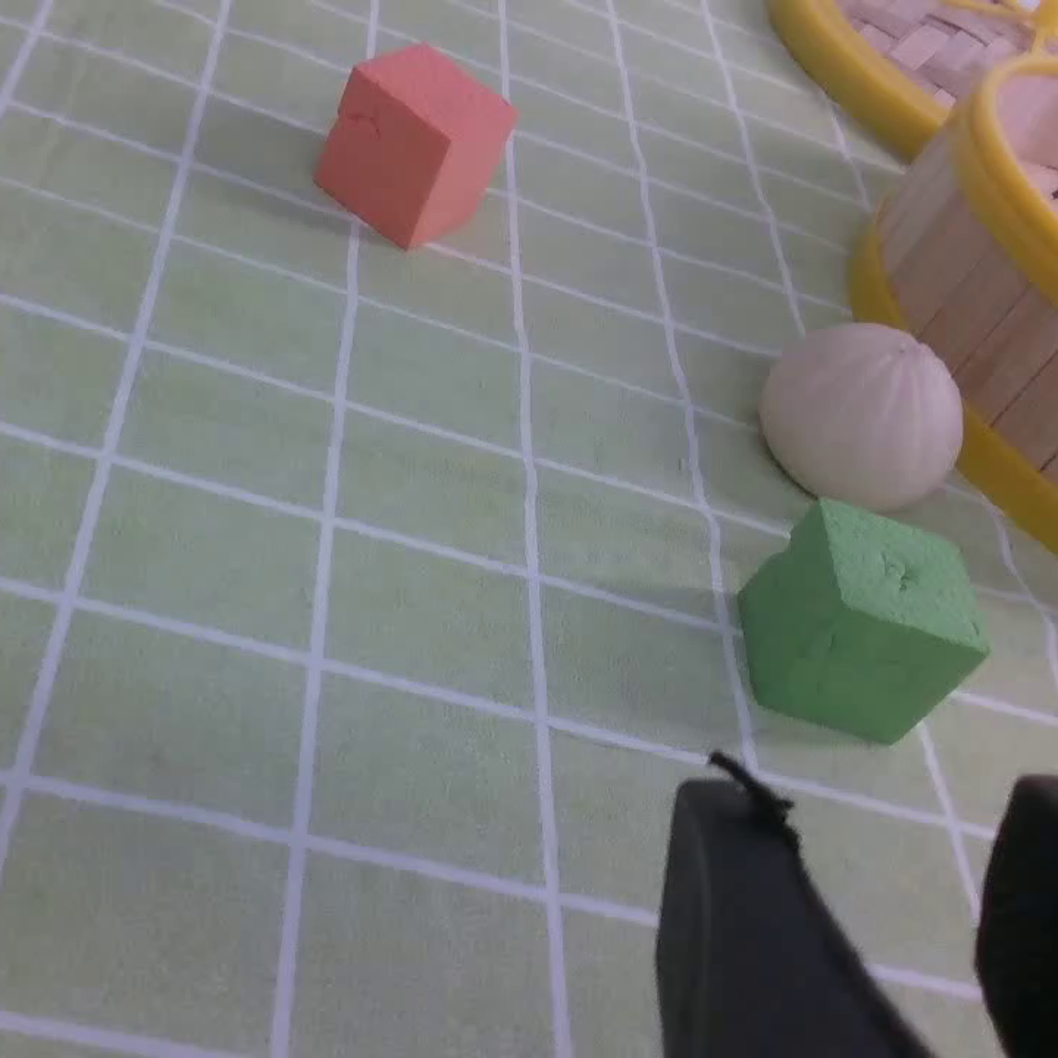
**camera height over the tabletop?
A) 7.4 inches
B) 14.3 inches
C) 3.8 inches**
A

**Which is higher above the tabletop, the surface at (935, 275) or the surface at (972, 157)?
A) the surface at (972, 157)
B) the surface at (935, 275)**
A

